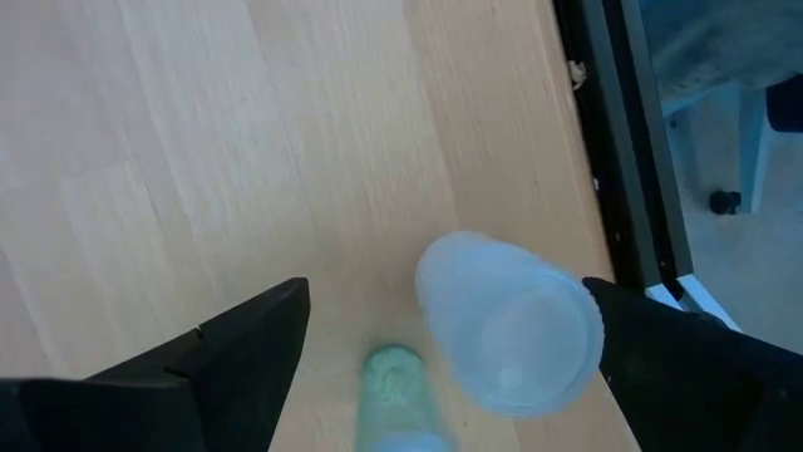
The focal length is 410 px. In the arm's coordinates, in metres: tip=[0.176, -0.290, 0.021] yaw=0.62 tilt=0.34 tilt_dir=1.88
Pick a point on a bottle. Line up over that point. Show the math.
Bottle: at (511, 313)
Where the gripper would land: (443, 300)
Error right in the image ≈ 0.007 m
Error up in the image ≈ 0.004 m
Image right, in the arm's axes = (cos(yaw), sin(yaw)) = (cos(0.62), sin(0.62)) = (0.814, 0.581)
Image up, in the arm's axes = (-sin(yaw), cos(yaw)) = (-0.581, 0.814)
Move = error right * image right + error up * image up = 0.007 * (0.814, 0.581) + 0.004 * (-0.581, 0.814) = (0.003, 0.007) m
New position = tip + move = (0.176, -0.290) + (0.003, 0.007) = (0.179, -0.283) m
Distance to move = sqrt(0.003^2 + 0.007^2) = 0.008 m
Lined up before moving (within 0.02 m)? 0.008 < 0.02, so yes
